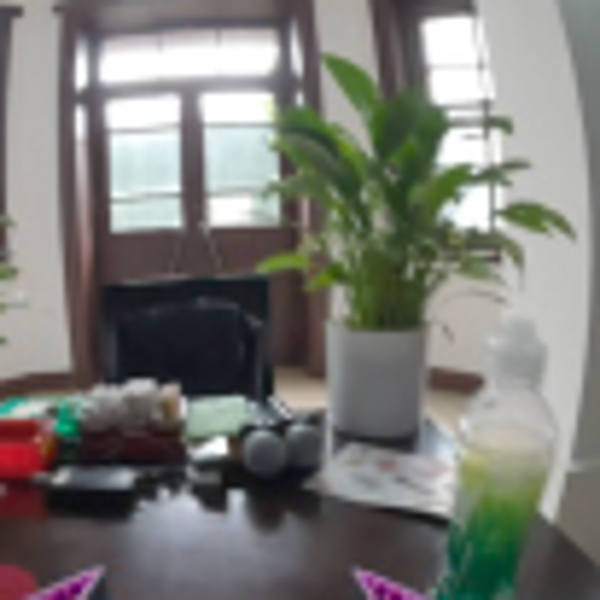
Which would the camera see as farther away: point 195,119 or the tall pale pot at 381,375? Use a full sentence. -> As for point 195,119 and the tall pale pot at 381,375, the farther away is point 195,119.
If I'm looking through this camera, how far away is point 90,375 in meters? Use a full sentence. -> The distance between the lens and point 90,375 is 3.38 meters.
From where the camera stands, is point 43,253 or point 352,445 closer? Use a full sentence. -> Comparing point 43,253 with point 352,445, the nearer to the camera is point 352,445.
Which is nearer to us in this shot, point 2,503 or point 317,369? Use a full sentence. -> In this photo, of point 2,503 and point 317,369, the one closer to the camera is point 2,503.
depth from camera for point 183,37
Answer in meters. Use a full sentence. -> The camera sees point 183,37 at a depth of 3.44 meters.
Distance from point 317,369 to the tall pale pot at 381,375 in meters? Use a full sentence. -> Between the tall pale pot at 381,375 and point 317,369, the distance is 3.03 meters.
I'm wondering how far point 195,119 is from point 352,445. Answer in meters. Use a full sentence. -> In the real scene, point 352,445 and point 195,119 are separated by 3.35 meters, point to point.
